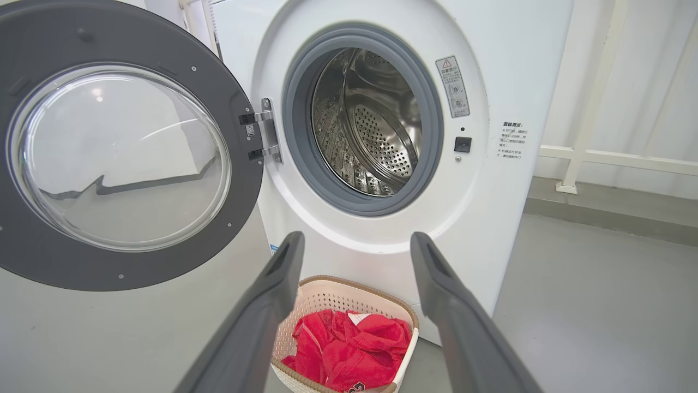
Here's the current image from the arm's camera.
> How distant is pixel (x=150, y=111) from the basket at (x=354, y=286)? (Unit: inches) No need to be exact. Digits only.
20
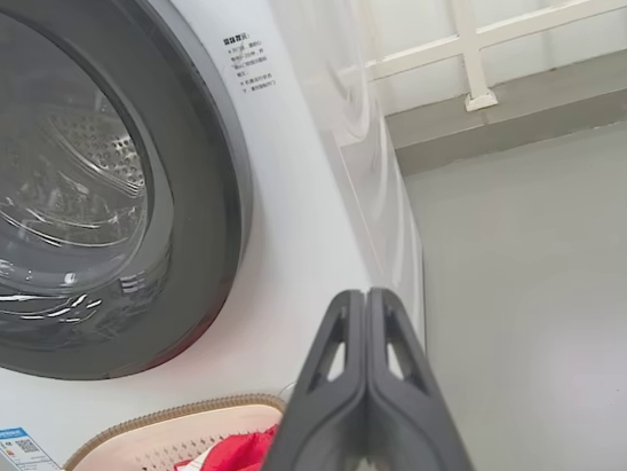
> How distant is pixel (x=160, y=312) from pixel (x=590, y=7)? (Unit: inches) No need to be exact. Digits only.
47
